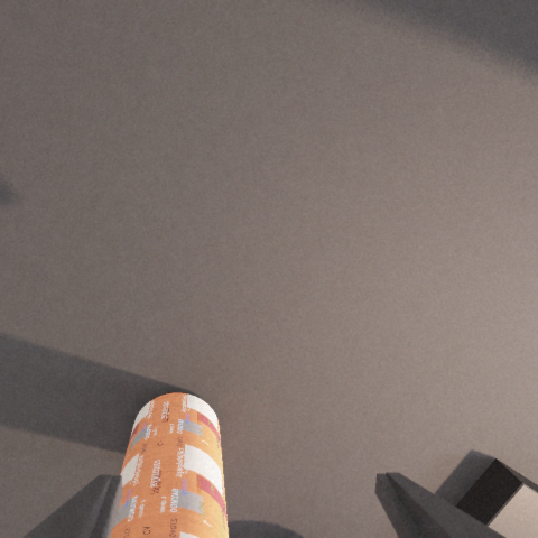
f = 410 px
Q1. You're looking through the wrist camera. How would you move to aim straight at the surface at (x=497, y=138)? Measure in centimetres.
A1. 16 to the right, 10 up

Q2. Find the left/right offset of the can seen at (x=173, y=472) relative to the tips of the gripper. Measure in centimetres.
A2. 3 to the left

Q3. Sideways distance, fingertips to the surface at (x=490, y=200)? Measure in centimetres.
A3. 16 to the right

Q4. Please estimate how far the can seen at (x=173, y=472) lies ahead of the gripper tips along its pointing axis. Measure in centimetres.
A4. 7

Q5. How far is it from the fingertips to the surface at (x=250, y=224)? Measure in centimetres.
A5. 16

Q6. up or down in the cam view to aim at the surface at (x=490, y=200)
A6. up

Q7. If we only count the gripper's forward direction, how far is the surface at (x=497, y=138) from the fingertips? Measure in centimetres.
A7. 15

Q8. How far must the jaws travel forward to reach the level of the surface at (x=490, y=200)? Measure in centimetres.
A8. 15

